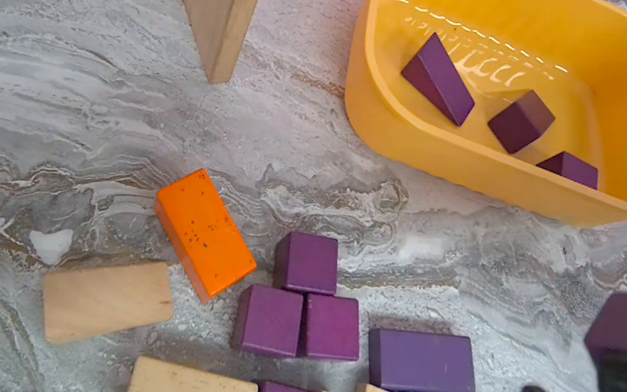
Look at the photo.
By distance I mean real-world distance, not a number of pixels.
What's the length of the vector from pixel <596, 203> to pixel <236, 193>? Answer in a sentence.
The distance from pixel <596, 203> to pixel <236, 193> is 0.224 meters.
Which is nearer to us in this shot, pixel <87, 13> or pixel <15, 239>? Answer in a sentence.
Depth-wise, of pixel <87, 13> and pixel <15, 239>, the nearer is pixel <15, 239>.
How far does the camera sit from pixel <539, 184>? Answer in a sentence.
Seen from the camera, pixel <539, 184> lies at a depth of 0.308 meters.
Estimate depth: pixel <596, 203>. Answer in a sentence.
Pixel <596, 203> has a depth from the camera of 0.313 meters.
How far away from the viewer does pixel <236, 193> sit? Answer in a sentence.
Looking through the camera, pixel <236, 193> is about 0.297 meters away.
What distance is pixel <177, 260> from the camera at? Answer in a sentence.
The depth of pixel <177, 260> is 0.274 meters.
Find the depth of pixel <216, 18>. Answer in a sentence.
The image puts pixel <216, 18> at a depth of 0.268 meters.
